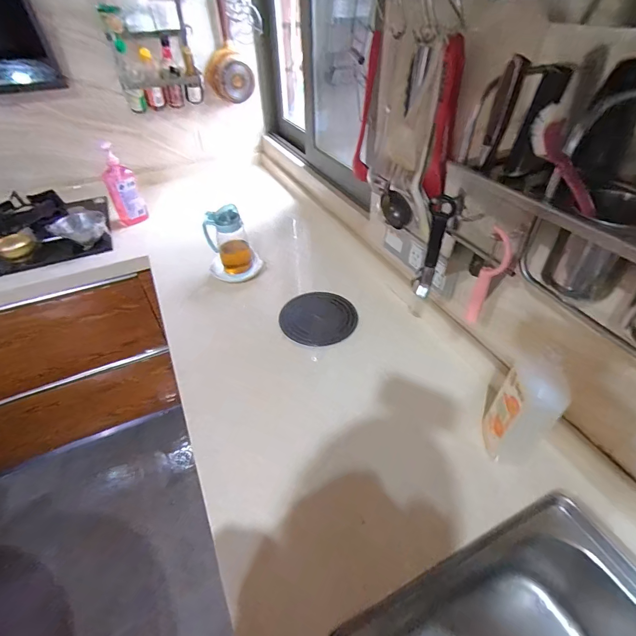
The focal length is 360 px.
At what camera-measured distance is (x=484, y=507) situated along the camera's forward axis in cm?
55.5

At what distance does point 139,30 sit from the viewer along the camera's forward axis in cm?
111.6

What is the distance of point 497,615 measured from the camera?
24.54 inches

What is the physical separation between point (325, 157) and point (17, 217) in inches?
39.73

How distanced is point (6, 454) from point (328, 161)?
1.582m

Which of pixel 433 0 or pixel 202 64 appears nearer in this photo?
pixel 433 0

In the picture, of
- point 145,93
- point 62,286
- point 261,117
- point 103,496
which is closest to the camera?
point 62,286

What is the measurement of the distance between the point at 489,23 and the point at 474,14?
2.5 centimetres

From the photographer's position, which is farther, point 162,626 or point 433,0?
point 162,626

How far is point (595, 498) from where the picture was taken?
554mm

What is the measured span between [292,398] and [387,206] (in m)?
0.456

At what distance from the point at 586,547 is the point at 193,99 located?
163.9cm

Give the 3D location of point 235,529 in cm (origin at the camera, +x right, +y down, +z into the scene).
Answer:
(-12.4, 31.5, 53.5)

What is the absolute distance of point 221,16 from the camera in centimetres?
121.4

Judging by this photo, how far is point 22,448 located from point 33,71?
4.235 ft

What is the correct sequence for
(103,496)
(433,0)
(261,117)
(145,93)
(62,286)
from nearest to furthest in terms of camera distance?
(433,0), (62,286), (145,93), (103,496), (261,117)

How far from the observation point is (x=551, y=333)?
59.8cm

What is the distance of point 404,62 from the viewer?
650 mm

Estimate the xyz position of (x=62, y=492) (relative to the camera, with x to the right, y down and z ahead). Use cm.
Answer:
(-95.2, 64.9, 133.2)

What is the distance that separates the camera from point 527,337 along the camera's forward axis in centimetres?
65.0

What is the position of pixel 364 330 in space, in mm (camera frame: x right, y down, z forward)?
(107, 30, 834)

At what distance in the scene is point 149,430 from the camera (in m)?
1.524

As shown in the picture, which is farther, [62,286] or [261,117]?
[261,117]
